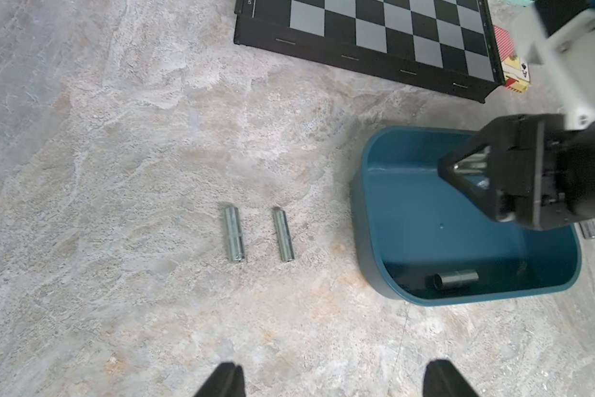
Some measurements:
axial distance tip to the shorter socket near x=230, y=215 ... 19.2 centimeters
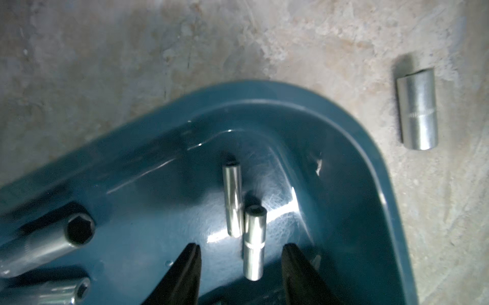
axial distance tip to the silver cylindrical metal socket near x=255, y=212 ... 2.7 centimeters
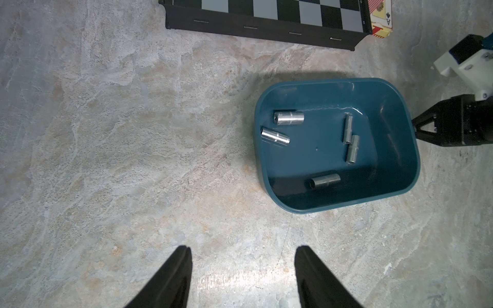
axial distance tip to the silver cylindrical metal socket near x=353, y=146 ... 21.3 centimeters
